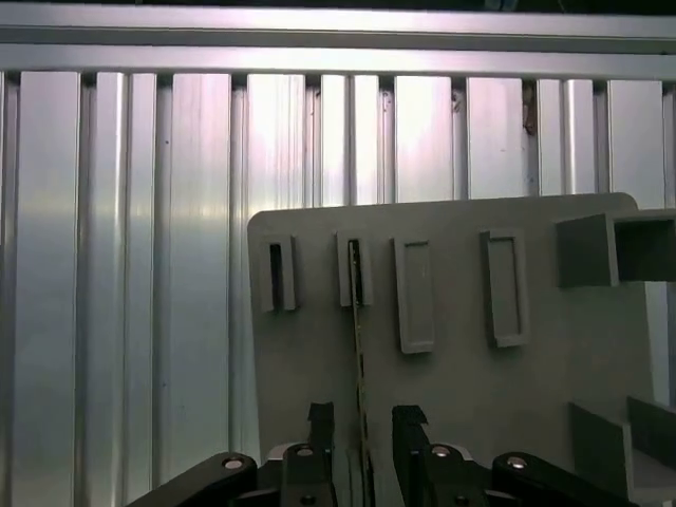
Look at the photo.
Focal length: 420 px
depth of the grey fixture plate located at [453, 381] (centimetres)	21.3
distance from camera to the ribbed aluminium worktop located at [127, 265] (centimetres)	22.0
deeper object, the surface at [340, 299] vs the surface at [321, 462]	surface at [340, 299]
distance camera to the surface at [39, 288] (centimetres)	21.6
